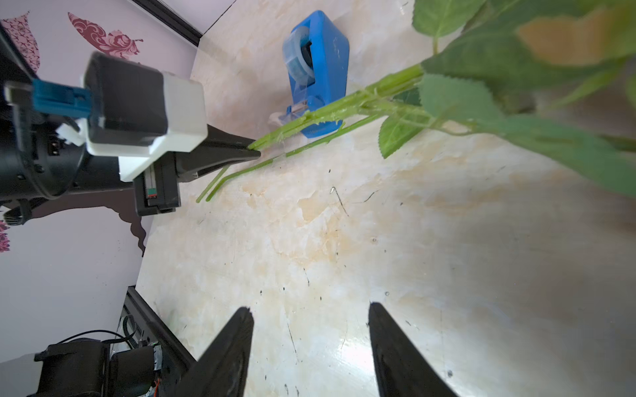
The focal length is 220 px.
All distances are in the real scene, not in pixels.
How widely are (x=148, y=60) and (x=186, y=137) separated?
755 millimetres

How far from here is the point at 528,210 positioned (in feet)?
0.464

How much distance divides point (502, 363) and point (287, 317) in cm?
17.6

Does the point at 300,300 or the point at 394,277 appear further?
the point at 300,300

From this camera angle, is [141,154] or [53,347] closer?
[141,154]

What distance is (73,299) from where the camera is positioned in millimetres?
528

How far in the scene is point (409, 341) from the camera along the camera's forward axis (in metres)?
0.074

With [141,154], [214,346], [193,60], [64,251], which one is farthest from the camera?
[193,60]

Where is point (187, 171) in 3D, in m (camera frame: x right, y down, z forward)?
(-0.109, -0.021, 0.181)

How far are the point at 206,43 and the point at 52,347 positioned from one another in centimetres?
73.8

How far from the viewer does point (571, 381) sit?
12.0 cm

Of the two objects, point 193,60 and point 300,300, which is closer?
point 300,300

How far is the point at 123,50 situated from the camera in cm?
58.3

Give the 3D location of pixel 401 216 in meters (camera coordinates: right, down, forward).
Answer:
(0.069, 0.013, 0.189)

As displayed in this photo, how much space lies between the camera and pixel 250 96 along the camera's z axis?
15.96 inches

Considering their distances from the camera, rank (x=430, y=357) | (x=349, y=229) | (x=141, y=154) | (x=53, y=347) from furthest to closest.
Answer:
(x=53, y=347) → (x=349, y=229) → (x=430, y=357) → (x=141, y=154)

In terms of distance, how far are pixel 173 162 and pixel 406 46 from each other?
238 mm

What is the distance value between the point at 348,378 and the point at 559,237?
17.0 cm

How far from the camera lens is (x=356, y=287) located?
200 millimetres

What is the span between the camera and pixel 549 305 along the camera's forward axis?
129mm

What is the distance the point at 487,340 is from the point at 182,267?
0.463 m

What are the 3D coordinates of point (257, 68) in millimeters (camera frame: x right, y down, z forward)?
(-116, -231, 414)

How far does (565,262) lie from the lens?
12.9 centimetres
